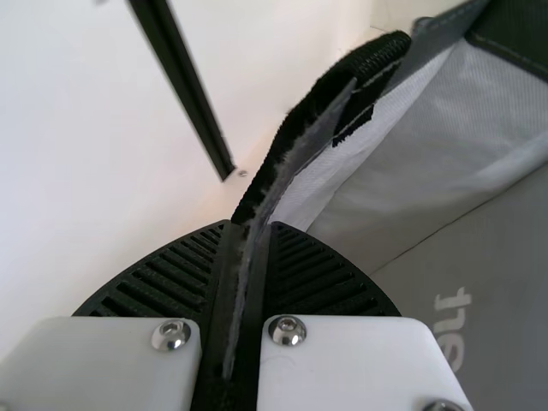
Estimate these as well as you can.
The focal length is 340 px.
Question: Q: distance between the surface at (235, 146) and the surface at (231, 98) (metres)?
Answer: about 0.092 m

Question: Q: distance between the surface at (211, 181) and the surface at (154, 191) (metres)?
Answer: about 0.116 m

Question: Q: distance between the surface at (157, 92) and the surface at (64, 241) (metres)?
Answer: about 0.208 m

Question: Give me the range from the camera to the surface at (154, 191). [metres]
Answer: about 0.470 m

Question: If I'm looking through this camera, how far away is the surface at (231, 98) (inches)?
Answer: about 19.8 in

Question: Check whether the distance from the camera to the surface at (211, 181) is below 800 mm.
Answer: yes

